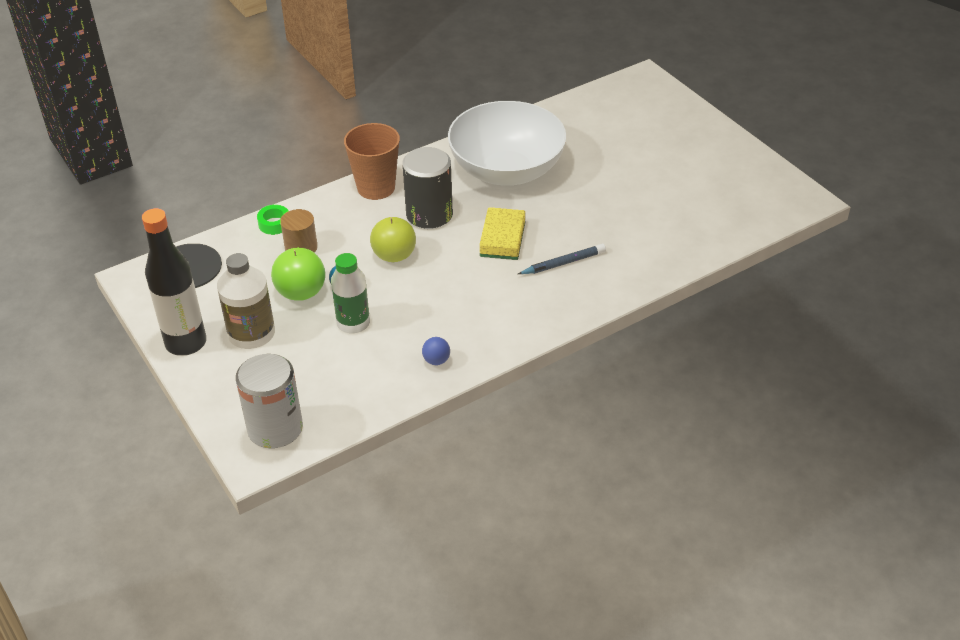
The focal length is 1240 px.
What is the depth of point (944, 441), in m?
2.52
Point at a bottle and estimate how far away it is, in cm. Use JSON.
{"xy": [172, 289], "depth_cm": 166.4}
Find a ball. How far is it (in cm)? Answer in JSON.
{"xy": [436, 350], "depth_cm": 170.4}
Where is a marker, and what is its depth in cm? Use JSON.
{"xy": [564, 259], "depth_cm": 186.7}
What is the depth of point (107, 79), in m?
3.02
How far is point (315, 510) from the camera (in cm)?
241.8
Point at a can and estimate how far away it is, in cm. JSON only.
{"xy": [269, 400], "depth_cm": 155.9}
